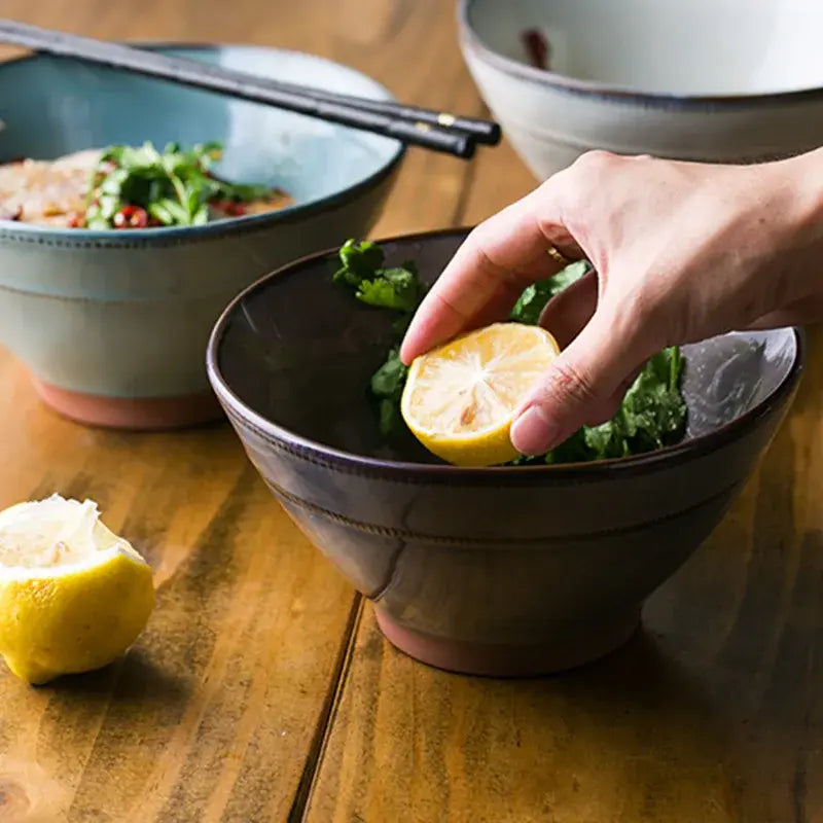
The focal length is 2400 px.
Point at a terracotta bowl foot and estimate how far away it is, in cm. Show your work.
Location: (509, 652)
Edges: (392, 644), (631, 636)
Size in pixels = √((631 − 392)² + (644 − 636)²) = 239 px
True size ≈ 8.3 cm
Distance = focal length × true size / size in pixels = 2400 × 8.3 / 239 = 83.3 cm
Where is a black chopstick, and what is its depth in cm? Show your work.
Location: (407, 113)
Edges: (272, 82), (500, 134)
Size in pixels = √((500 − 272)² + (134 − 82)²) = 234 px
True size ≈ 9.8 cm
Distance = focal length × true size / size in pixels = 2400 × 9.8 / 234 = 100.5 cm
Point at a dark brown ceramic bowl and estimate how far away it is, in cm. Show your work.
Location: (488, 520)
Edges: (220, 400), (702, 540)
Size in pixels = √((702 − 220)² + (540 − 400)²) = 502 px
True size ≈ 16.6 cm
Distance = focal length × true size / size in pixels = 2400 × 16.6 / 502 = 79.4 cm
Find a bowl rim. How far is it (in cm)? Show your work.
Location: (444, 469)
Edges: (210, 379), (782, 403)
Size in pixels = √((782 − 210)² + (403 − 379)²) = 573 px
True size ≈ 18.4 cm
Distance = focal length × true size / size in pixels = 2400 × 18.4 / 573 = 77.1 cm
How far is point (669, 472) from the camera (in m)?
0.766
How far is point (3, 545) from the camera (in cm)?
83.8
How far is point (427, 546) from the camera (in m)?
0.776
